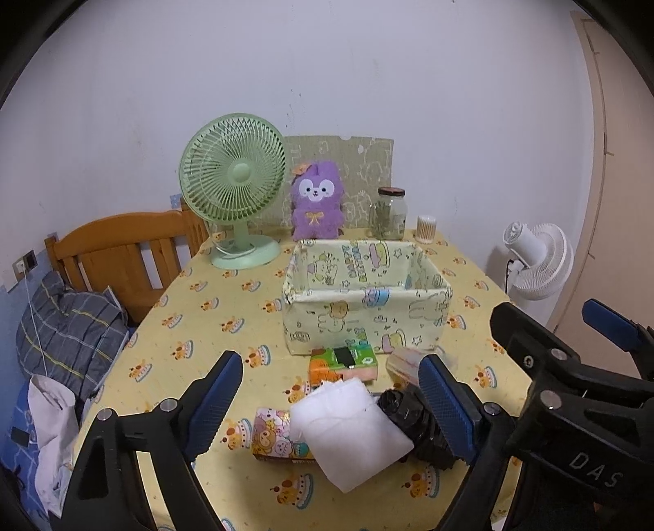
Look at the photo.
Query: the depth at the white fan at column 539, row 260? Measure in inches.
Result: The camera is 24 in from the white fan at column 539, row 260.
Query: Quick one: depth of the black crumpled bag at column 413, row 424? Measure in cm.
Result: Depth: 18 cm.
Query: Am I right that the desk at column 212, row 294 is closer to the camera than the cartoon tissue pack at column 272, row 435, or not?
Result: nope
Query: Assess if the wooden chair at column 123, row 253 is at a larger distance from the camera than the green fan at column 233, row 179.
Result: yep
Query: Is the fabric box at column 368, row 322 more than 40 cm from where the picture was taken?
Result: nope
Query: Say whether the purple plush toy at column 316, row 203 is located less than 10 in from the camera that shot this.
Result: nope
